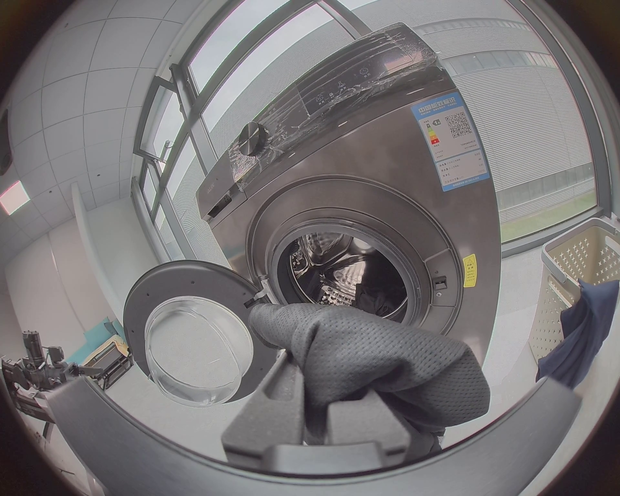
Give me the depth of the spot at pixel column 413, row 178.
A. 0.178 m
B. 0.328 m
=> A
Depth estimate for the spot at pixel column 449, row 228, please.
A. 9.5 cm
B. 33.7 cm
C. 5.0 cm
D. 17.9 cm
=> D
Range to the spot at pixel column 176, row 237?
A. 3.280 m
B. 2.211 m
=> B
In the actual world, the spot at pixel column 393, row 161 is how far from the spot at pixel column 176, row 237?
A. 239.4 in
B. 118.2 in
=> B
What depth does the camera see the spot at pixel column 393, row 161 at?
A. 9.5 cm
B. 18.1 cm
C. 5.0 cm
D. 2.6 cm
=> B
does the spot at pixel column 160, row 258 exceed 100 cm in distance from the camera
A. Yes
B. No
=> A
